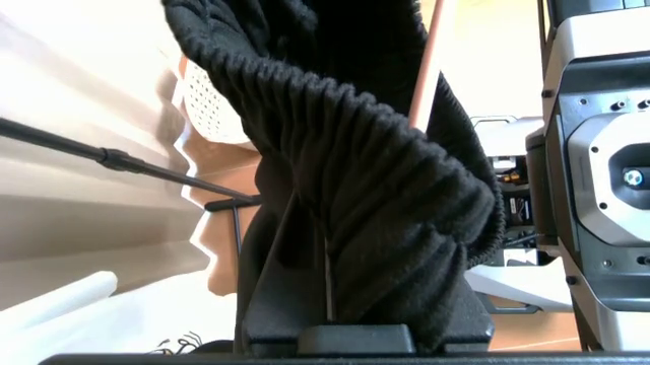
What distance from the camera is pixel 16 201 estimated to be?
63.7 centimetres

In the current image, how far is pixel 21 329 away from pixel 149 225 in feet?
2.028

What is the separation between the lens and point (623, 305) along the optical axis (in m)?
0.328

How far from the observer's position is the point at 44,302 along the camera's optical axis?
50.3 cm

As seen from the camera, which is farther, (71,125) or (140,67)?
(140,67)

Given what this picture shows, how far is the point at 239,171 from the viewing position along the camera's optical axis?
52.09 inches

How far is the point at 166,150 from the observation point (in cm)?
121.3

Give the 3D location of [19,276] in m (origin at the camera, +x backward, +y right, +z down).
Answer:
(-0.626, -0.594, 0.187)

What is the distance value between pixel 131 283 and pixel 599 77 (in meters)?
1.057

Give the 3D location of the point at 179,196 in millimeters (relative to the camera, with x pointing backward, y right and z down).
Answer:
(-1248, -559, 60)

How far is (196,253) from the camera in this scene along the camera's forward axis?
126.2cm

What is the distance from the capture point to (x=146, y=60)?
114.7 centimetres

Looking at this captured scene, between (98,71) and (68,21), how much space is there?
13.1 cm

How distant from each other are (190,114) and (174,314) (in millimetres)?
630

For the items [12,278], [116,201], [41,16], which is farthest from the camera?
[116,201]

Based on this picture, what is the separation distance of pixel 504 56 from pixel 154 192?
138.4 centimetres

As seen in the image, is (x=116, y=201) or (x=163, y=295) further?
(x=116, y=201)

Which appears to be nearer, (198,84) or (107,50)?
(107,50)

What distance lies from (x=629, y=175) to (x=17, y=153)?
1.021m

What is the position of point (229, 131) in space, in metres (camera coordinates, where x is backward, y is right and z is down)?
(-1.171, -0.344, -0.176)

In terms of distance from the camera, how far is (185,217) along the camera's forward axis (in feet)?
4.052

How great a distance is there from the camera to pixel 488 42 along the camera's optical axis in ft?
4.206

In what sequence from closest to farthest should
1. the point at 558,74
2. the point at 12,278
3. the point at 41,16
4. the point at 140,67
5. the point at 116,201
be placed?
the point at 558,74 → the point at 12,278 → the point at 41,16 → the point at 116,201 → the point at 140,67
